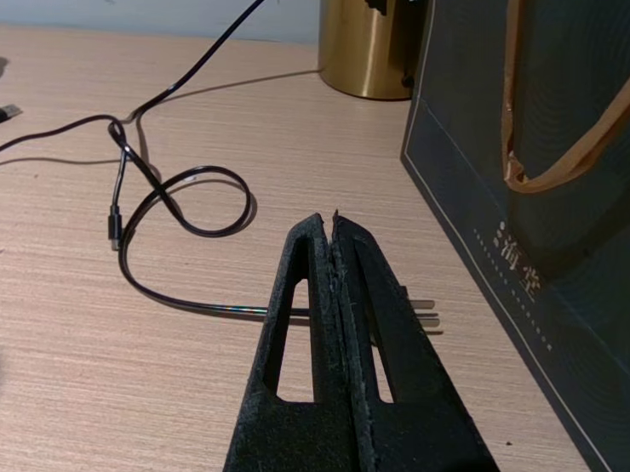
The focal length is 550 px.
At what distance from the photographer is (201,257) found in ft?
1.14

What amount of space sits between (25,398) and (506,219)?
267 millimetres

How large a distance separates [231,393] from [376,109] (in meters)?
0.31

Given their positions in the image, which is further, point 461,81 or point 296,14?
point 296,14

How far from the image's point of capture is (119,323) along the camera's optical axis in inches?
12.00

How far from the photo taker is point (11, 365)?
0.28 metres

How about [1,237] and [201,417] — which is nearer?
[201,417]

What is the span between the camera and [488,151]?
310 millimetres

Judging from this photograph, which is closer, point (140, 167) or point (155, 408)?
point (155, 408)

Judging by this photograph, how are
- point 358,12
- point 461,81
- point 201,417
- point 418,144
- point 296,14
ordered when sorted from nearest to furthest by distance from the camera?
point 201,417 → point 461,81 → point 418,144 → point 358,12 → point 296,14

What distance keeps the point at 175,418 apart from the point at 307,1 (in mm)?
461

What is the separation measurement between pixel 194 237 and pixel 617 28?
0.26 m

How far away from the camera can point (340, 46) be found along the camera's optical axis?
0.50 meters

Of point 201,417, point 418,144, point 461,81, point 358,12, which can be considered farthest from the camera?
point 358,12

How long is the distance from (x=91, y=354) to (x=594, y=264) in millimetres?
249

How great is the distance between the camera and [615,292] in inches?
8.99

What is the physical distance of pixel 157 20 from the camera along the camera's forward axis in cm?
60.5

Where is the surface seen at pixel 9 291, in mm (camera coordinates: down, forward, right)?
(33, 317, -184)

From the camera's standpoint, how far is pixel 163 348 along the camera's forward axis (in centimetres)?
29.4

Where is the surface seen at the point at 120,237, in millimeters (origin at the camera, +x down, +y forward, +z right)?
(1, 355, -129)

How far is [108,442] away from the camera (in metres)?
0.25

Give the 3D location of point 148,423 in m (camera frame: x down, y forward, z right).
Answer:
(0.091, 0.260, -0.082)

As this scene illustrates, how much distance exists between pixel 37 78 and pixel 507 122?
0.45 m
